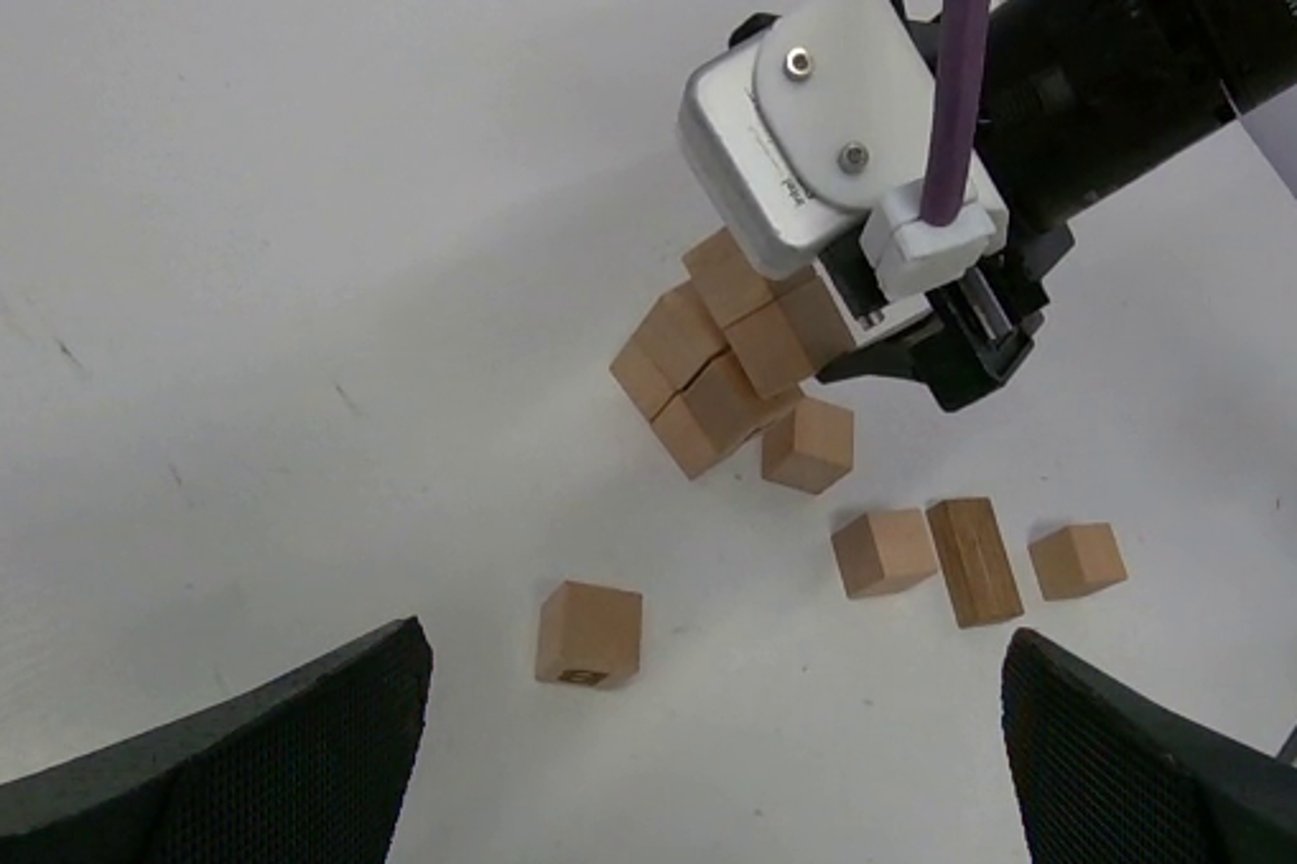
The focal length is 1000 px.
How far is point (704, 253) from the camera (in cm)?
35.7
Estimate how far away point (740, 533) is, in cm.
42.8
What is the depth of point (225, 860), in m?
0.094
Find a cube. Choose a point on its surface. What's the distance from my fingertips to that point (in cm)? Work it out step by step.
Where the fingertips would meet: pixel (708, 645), depth ≈ 14.9 cm
Cube: pixel (589, 628), depth ≈ 35.1 cm
Forward = object depth − fingertip depth = 35.1 − 14.9 = 20.2 cm
Right of the fingertips ≈ -5.0 cm
Down from the fingertips ≈ 1.8 cm
Straight-line distance = √(forward² + right² + down²) = √(20.2² + (-5.0)² + 1.8²) = 20.9 cm
